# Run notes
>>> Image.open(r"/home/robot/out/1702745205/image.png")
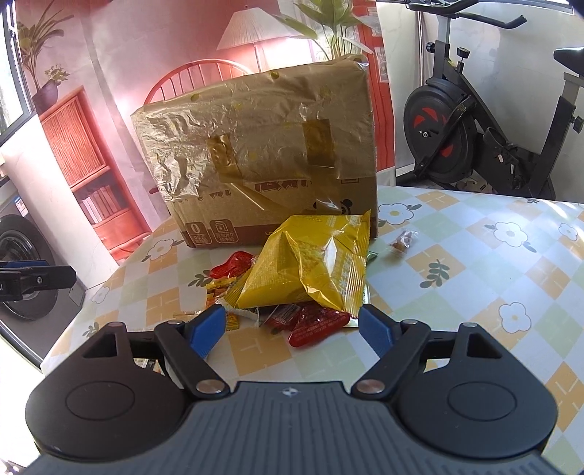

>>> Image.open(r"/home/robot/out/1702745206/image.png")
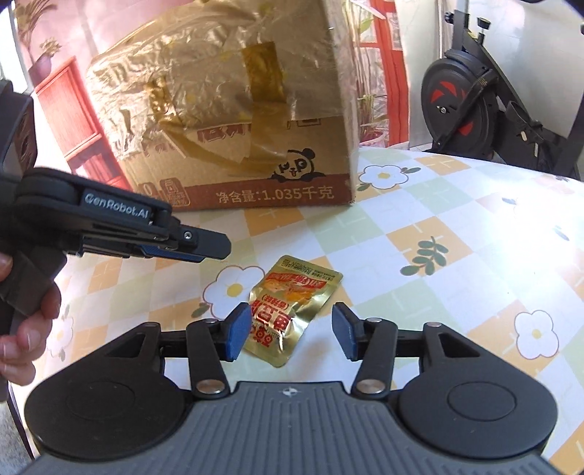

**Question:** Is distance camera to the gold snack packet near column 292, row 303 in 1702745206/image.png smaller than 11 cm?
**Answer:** no

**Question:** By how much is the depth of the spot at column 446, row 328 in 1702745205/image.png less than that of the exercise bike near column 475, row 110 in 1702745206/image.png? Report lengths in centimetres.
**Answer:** 55.6 cm

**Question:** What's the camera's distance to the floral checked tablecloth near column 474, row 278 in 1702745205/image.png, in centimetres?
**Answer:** approximately 25.5 cm

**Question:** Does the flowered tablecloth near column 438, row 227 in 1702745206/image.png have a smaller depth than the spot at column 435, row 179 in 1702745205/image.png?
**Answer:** yes

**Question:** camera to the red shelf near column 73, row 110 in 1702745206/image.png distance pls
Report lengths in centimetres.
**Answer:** approximately 57.7 cm

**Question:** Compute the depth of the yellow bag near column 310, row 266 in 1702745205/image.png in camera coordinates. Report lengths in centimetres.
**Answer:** approximately 22.0 cm

